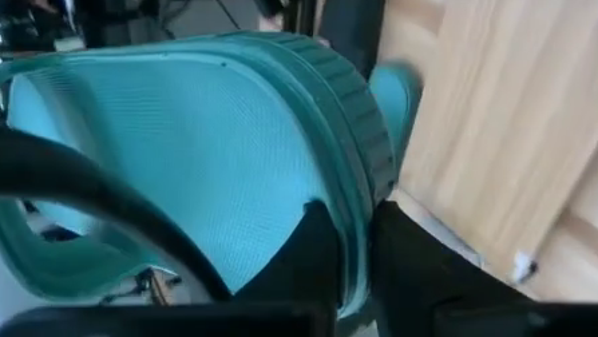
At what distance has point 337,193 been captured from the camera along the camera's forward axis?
104 millimetres

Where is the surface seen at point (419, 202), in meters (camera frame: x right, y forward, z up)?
(0.165, 0.590, -0.046)

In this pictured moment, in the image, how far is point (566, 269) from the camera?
0.48 m

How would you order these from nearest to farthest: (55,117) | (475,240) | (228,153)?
1. (228,153)
2. (55,117)
3. (475,240)

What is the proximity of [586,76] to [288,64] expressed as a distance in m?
0.36

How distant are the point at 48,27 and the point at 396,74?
201.53 inches

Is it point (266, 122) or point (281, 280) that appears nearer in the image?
point (281, 280)

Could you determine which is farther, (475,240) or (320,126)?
(475,240)

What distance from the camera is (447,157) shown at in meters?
0.52

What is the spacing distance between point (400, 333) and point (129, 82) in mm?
128

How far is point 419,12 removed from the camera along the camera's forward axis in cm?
54.9

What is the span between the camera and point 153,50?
14.2cm

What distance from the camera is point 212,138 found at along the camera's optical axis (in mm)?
148

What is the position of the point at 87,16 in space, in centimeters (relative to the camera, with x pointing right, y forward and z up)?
(-229.4, 468.6, 165.3)

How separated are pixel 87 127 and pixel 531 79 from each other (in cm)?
38.6

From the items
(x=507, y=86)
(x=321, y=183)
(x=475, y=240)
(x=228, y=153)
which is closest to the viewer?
(x=321, y=183)

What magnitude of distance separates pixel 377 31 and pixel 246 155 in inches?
20.75

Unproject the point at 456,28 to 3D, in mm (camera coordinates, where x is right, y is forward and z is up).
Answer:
(170, 452, 151)

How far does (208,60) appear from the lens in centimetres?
12.7

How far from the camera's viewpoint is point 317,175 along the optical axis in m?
0.10

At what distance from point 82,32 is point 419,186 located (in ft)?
16.52

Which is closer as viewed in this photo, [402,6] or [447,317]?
[447,317]

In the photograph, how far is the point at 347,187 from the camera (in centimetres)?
10.4
